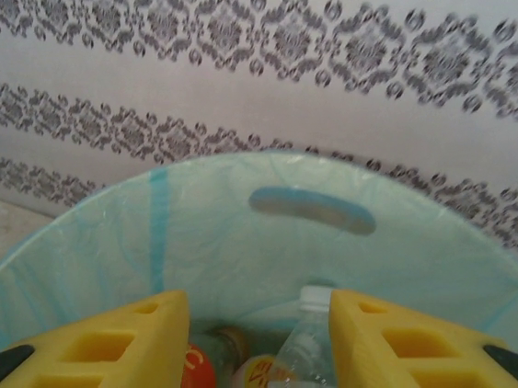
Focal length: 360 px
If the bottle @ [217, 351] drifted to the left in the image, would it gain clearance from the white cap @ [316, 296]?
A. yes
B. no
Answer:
A
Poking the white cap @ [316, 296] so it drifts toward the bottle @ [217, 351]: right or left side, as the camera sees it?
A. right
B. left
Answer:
A
